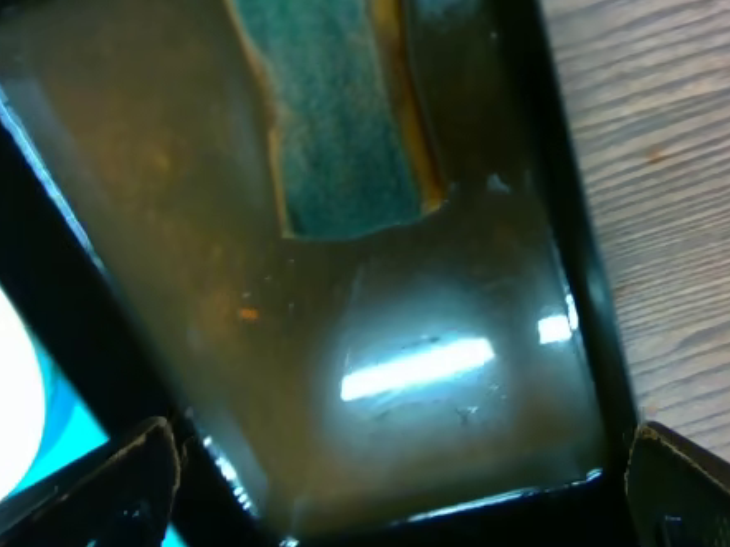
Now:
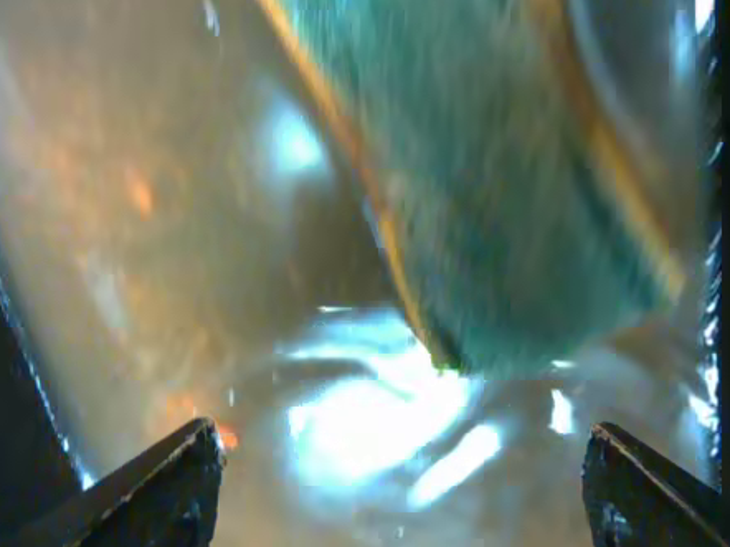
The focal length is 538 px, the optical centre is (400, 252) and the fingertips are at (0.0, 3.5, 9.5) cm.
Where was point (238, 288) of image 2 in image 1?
[233, 212]
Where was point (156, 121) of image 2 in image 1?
[159, 113]
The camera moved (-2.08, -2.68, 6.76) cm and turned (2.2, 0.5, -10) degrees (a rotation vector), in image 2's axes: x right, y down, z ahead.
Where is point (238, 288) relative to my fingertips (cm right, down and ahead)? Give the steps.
In image 1: (233, 212)
Lens distortion: small
Without the rotation = (233, 212) rotated by (-2.2, -0.5, 10) degrees = (236, 204)
Parallax in y = 204 - 288 = -84 px
Pixels from centre = 204 - 252 = -48 px
Depth = (focal length * move down - pixels from centre * move ahead) / parallax = (538 * (-2.68) - (-48) * 6.76) / (-84) = (-1441.84 - (-324.48)) / (-84) = -1117.36 / (-84) = 13.3 cm
Right of the camera = (x - centre x) * depth / focal length = (238 - 400) * 13.3 / 538 = -4.0 cm
Down from the camera = (y - centre y) * depth / focal length = (288 - 252) * 13.3 / 538 = 0.9 cm
From the fingertips = (right, down, depth) - fingertips = (-4.0, 0.9, 13.3) - (0.0, 3.5, 9.5) = (-4.0, -2.6, 3.8) cm
Between the fingers? no
